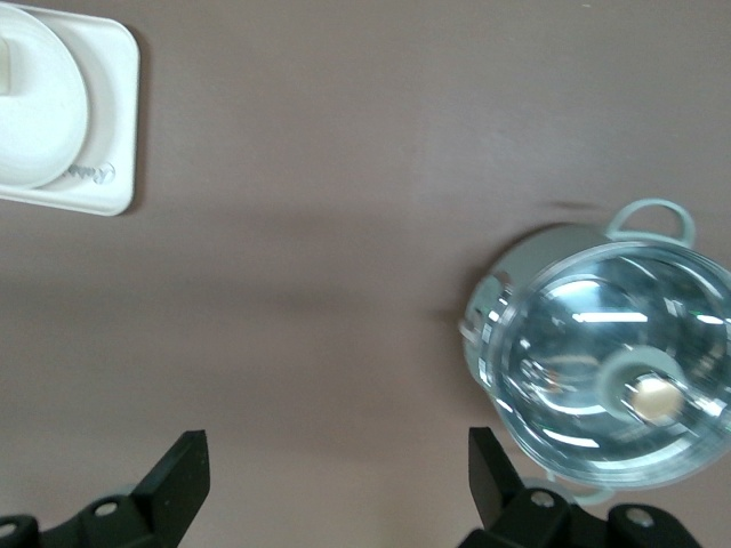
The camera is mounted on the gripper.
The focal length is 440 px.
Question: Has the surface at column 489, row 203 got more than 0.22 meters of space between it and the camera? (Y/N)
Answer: Y

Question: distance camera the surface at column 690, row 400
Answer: 43.3 centimeters

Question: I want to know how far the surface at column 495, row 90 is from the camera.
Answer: 48.0 centimeters

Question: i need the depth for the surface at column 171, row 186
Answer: 52.9 centimeters

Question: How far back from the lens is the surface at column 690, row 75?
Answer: 46.2 centimeters

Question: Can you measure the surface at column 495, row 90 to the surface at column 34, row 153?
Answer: 54.3 centimeters

